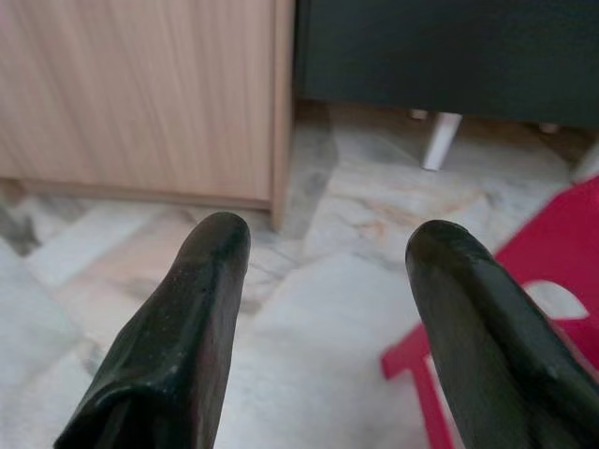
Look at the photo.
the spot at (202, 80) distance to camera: 56.2 cm
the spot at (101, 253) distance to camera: 73.6 cm
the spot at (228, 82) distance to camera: 56.2 cm
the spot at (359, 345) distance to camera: 64.6 cm
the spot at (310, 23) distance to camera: 64.4 cm
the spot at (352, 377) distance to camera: 60.8 cm
